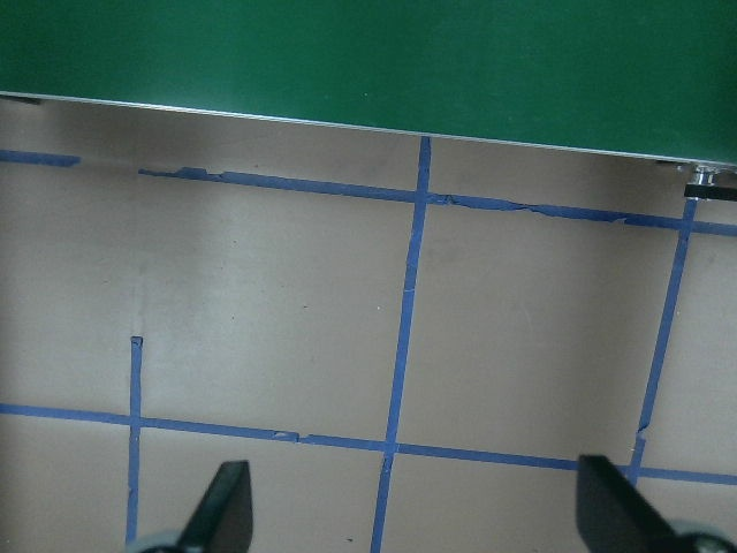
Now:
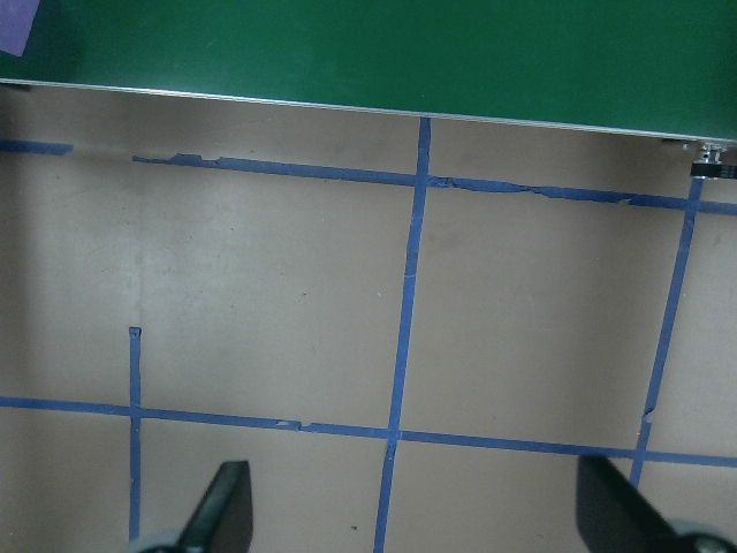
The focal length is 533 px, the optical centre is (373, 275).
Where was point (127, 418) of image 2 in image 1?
[126, 427]
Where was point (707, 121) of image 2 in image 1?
[700, 144]
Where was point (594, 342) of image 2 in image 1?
[590, 358]
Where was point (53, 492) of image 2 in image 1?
[51, 500]
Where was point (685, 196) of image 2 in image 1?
[679, 216]
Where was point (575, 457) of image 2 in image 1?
[571, 471]
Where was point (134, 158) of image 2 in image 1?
[140, 171]
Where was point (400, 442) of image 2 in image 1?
[396, 455]
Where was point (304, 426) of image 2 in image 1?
[302, 438]
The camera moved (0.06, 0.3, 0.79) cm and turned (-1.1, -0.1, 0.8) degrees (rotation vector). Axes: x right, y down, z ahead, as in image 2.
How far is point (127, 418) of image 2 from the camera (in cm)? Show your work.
In image 1: (126, 427)
Lens distortion: small
With the camera's turn undone = (126, 427) rotated by (1.1, 0.1, -0.8) degrees = (131, 419)
Shift in x = 131 - 127 = 4 px, too small to triangulate
Depth ≈ 51.2 cm
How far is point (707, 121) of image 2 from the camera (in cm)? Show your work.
In image 1: (700, 144)
Lens distortion: small
With the camera's turn undone = (700, 144) rotated by (1.1, 0.1, -0.8) degrees = (701, 128)
Shift in y = 128 - 121 = 7 px, too small to triangulate
Depth ≈ 38.5 cm
